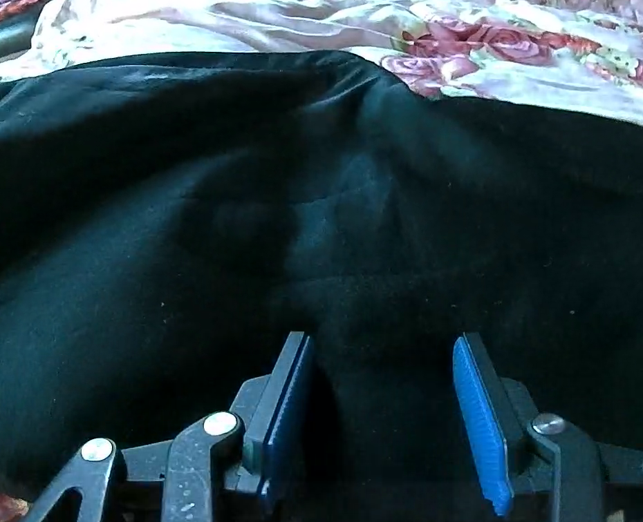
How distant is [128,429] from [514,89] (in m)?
0.309

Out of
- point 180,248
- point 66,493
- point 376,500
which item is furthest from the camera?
point 180,248

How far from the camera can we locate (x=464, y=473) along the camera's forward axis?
0.104m

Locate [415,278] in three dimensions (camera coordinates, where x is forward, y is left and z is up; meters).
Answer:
(0.139, -0.031, -0.006)

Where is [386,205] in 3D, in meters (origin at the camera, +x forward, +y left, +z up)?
(0.161, -0.025, 0.021)

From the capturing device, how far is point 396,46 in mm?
323

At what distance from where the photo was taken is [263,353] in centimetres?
12.5

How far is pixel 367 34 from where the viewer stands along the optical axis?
1.053ft

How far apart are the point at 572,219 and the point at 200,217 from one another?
0.144 metres

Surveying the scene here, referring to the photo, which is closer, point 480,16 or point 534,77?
point 534,77

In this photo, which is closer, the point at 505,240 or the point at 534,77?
the point at 505,240

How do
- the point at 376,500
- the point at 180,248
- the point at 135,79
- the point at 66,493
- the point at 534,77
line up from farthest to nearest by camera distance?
the point at 534,77 → the point at 135,79 → the point at 180,248 → the point at 376,500 → the point at 66,493

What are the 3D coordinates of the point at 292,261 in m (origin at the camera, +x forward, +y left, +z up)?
(0.146, 0.010, 0.000)

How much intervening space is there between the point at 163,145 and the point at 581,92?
0.310 meters

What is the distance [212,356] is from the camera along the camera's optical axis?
0.391 feet

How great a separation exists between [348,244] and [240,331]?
0.049 meters

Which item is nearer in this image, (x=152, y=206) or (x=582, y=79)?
(x=152, y=206)

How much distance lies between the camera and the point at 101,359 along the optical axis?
108 millimetres

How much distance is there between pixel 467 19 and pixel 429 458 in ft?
1.348

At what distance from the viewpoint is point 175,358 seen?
0.115 m

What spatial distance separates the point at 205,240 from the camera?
14.3 cm

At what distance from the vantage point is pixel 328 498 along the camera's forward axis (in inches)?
4.09

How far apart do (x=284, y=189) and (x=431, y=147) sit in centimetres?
6.7
